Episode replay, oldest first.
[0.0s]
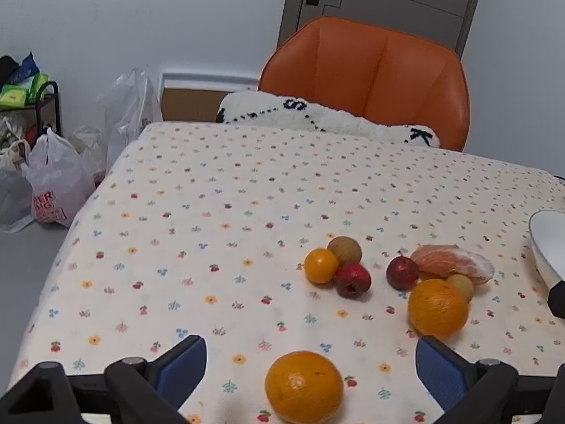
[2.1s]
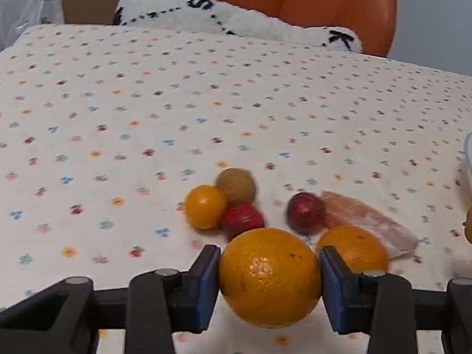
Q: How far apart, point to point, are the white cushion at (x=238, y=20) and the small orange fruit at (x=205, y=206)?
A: 22.7 in.
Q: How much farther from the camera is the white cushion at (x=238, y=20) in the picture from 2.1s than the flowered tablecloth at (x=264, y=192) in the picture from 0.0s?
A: 14.1 in.
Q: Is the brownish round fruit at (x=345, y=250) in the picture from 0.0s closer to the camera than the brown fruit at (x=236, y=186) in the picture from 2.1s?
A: No.
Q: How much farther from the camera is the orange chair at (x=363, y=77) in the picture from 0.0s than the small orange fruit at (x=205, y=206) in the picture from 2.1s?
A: 24.0 in.
